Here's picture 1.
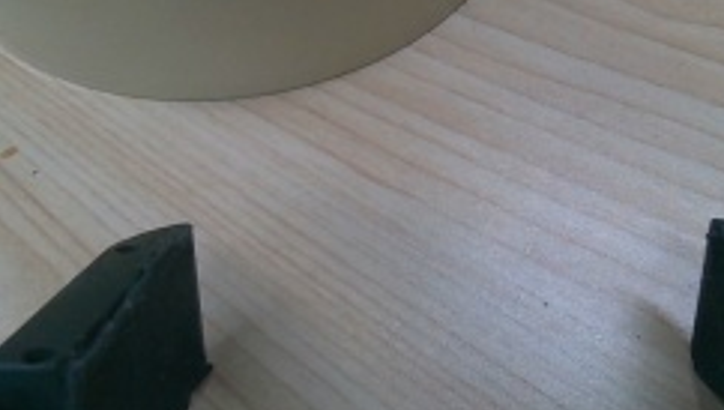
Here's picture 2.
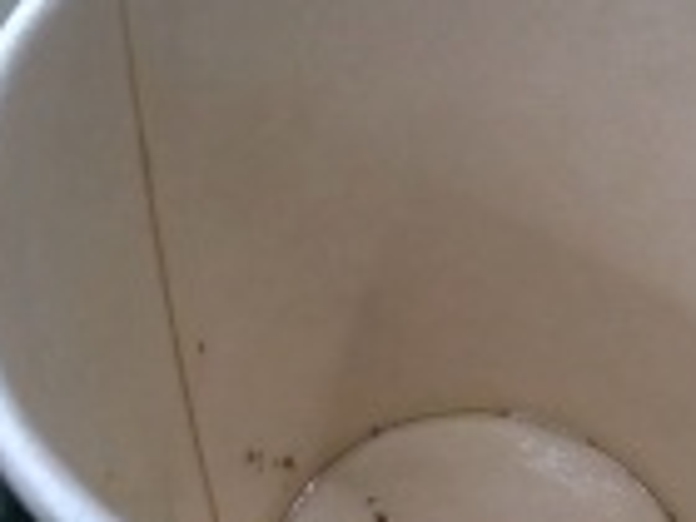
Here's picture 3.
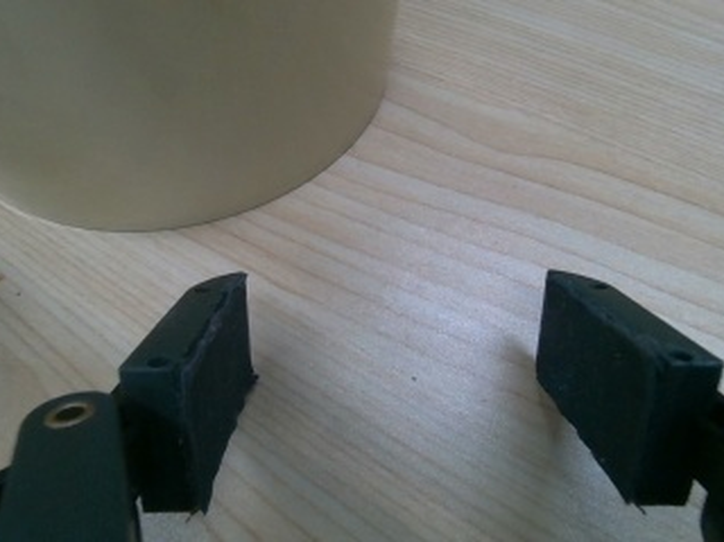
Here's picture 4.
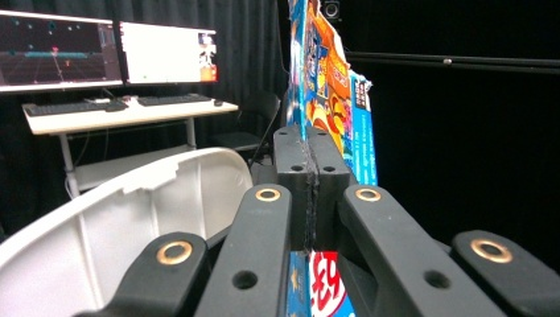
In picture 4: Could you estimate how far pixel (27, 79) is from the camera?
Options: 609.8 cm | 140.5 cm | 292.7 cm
140.5 cm
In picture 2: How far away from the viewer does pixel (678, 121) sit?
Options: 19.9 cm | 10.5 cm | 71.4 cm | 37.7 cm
10.5 cm
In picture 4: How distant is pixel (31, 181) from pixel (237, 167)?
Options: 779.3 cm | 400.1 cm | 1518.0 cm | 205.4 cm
205.4 cm
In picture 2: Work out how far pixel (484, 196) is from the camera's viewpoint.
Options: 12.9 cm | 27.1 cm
12.9 cm
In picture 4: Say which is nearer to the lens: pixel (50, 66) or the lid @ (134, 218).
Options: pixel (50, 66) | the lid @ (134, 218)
the lid @ (134, 218)
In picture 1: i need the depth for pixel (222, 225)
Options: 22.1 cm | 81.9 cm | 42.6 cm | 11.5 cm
11.5 cm
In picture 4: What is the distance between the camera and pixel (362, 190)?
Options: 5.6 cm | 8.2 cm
8.2 cm
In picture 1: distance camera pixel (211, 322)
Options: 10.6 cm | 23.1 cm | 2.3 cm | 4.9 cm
10.6 cm
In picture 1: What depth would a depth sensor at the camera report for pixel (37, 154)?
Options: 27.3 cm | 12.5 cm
12.5 cm
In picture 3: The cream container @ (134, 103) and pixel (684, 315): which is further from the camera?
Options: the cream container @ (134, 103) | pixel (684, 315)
pixel (684, 315)
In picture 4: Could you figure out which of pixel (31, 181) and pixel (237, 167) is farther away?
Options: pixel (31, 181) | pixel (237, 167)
pixel (31, 181)
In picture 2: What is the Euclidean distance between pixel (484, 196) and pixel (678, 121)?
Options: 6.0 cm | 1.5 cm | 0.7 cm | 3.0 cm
3.0 cm
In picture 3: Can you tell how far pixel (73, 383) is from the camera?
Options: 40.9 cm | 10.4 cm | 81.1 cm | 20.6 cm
10.4 cm
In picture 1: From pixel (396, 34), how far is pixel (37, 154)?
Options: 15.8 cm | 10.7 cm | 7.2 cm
7.2 cm
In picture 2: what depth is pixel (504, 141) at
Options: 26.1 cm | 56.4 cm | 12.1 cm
12.1 cm
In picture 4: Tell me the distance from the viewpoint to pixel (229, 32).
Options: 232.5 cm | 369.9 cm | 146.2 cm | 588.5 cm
232.5 cm
